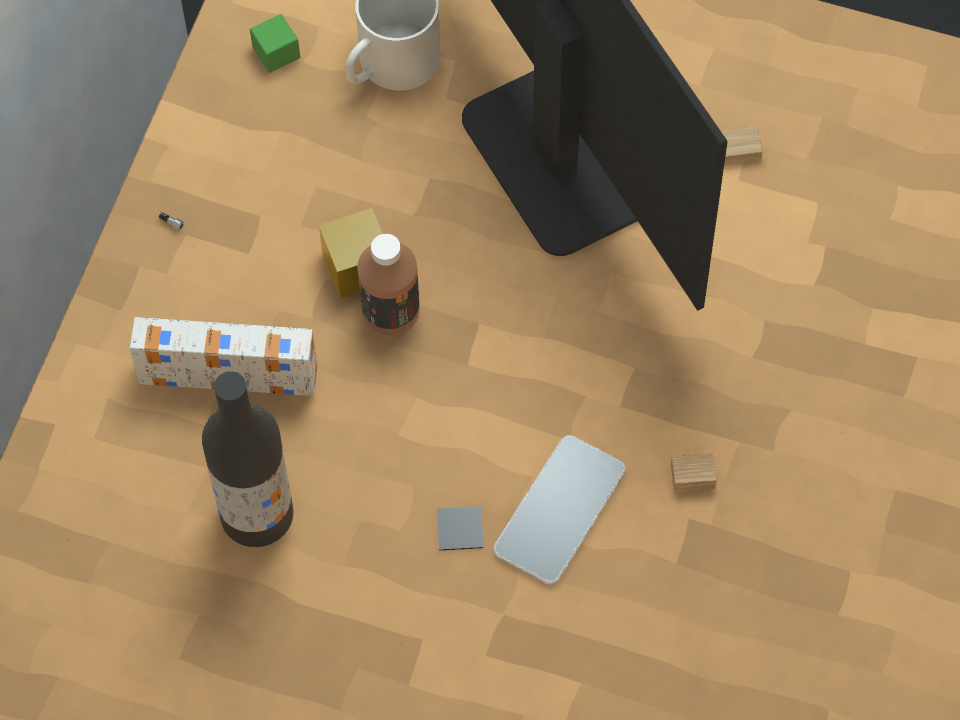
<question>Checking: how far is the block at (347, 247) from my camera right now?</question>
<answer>2.86 meters</answer>
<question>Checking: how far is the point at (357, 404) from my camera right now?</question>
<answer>2.84 meters</answer>
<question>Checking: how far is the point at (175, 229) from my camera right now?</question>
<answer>2.93 meters</answer>
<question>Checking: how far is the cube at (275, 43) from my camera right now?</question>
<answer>2.99 meters</answer>
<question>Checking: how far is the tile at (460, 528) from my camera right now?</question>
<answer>2.77 meters</answer>
